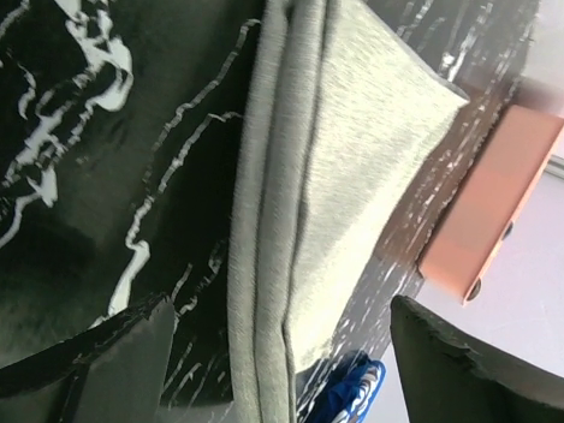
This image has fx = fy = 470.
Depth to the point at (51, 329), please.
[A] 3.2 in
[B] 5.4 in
[B]
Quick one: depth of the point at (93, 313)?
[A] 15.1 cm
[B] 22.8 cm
[A]
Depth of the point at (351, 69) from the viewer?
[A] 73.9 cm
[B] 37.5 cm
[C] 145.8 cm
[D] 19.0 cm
[D]
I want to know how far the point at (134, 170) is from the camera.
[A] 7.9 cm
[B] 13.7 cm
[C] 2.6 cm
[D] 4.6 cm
[B]
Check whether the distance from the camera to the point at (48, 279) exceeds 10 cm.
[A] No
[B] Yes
[B]
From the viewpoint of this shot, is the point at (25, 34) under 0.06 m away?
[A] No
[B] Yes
[A]
